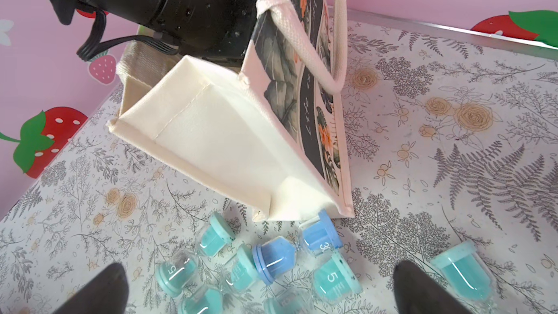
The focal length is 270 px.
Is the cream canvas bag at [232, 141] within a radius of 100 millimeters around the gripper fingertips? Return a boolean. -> false
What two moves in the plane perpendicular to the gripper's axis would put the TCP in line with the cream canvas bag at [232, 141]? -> left: 25 millimeters, down: 32 millimeters
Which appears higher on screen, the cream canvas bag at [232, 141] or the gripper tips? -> the cream canvas bag at [232, 141]
